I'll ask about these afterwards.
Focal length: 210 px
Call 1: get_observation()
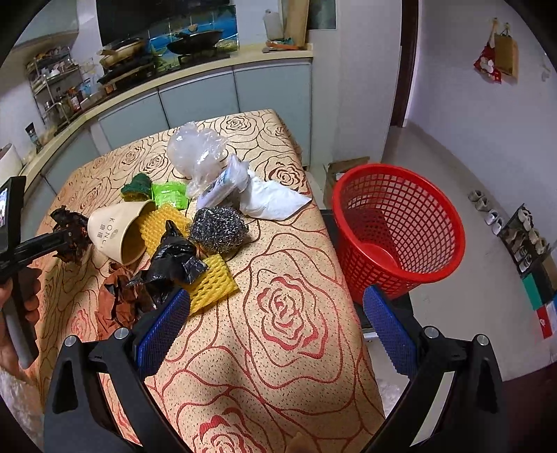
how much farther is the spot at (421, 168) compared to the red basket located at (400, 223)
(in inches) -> About 40 inches
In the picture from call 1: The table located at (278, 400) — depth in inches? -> About 5 inches
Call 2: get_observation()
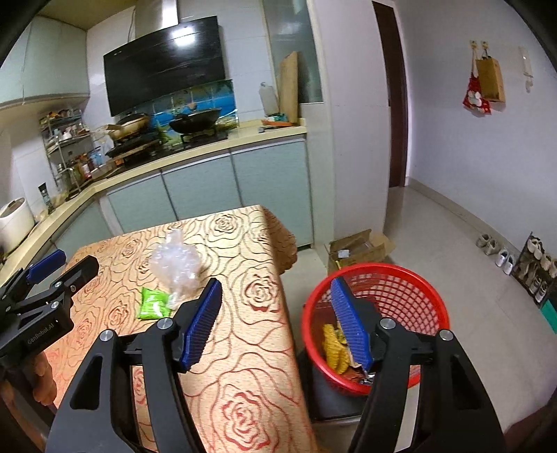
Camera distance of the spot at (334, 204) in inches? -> About 37 inches
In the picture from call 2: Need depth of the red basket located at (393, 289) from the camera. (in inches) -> About 12 inches
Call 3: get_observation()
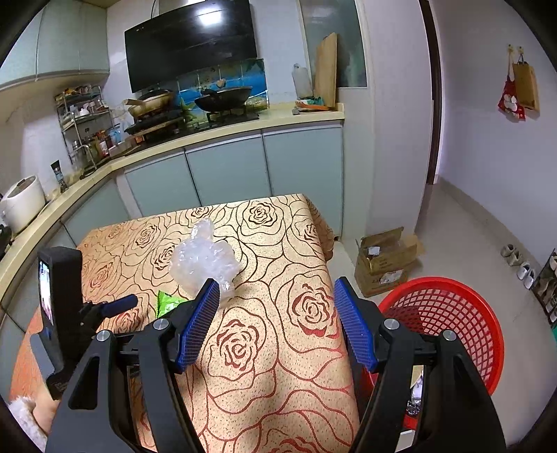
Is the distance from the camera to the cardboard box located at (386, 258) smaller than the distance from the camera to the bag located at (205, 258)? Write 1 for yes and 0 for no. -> 0
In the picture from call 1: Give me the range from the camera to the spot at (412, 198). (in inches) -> About 13 inches
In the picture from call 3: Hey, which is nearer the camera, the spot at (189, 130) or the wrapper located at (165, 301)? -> The wrapper located at (165, 301)
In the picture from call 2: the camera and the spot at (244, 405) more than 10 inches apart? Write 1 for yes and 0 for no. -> 0
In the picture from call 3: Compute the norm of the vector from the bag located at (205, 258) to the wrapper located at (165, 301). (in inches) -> About 3 inches
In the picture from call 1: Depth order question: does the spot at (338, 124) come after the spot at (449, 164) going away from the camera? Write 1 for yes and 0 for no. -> 0
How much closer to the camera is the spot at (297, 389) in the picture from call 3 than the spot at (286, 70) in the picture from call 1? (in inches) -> 26 inches
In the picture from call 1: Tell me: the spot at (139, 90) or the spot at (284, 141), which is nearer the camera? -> The spot at (284, 141)
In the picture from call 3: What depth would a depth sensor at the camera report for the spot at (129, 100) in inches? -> About 26 inches
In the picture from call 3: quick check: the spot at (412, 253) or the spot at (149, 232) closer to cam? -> The spot at (149, 232)
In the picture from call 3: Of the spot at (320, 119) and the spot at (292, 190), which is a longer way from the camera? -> The spot at (292, 190)
